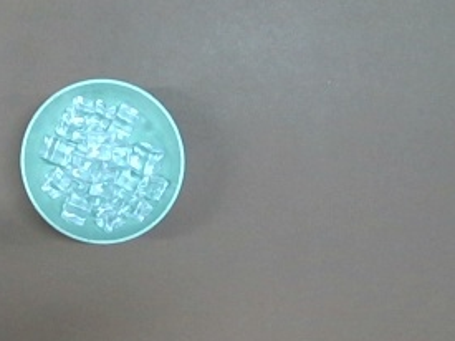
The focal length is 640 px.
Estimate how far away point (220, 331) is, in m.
0.609
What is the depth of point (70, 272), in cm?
59.7
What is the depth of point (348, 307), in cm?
60.4
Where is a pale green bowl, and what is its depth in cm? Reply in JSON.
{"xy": [156, 128], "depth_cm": 54.9}
